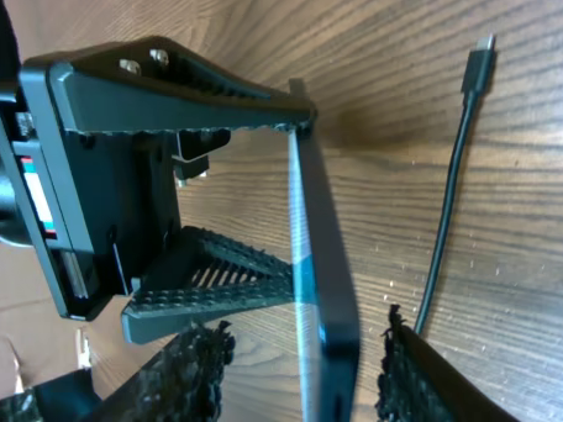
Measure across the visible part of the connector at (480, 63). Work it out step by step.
True size: about 2.8 cm
Endpoints: (473, 94), (486, 37)
Apparent size = sqrt((486 - 473)^2 + (94 - 37)^2) = 58 px
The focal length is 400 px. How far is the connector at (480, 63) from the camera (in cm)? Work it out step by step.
Distance from the camera = focal length * true size / apparent size = 400 * 2.8 / 58 = 19.3 cm
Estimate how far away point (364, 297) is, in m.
0.260
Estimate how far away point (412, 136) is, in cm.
22.0
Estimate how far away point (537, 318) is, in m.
0.187
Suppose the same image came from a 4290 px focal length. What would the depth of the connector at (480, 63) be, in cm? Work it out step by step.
Distance from the camera = focal length * true size / apparent size = 4290 * 2.8 / 58 = 207.1 cm
